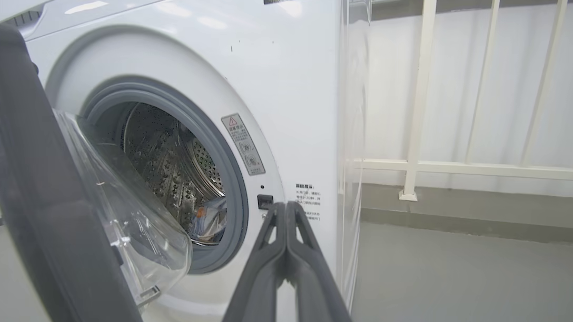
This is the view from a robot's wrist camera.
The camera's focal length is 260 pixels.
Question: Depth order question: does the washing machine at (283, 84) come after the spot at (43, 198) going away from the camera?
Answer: yes

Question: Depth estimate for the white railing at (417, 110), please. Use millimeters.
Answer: about 872 mm

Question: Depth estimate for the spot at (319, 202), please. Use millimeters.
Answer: about 267 mm

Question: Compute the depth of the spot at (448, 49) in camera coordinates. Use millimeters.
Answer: about 831 mm

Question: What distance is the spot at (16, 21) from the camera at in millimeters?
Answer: about 321 mm

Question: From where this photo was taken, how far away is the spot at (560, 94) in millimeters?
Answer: about 792 mm

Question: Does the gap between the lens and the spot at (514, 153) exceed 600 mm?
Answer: yes

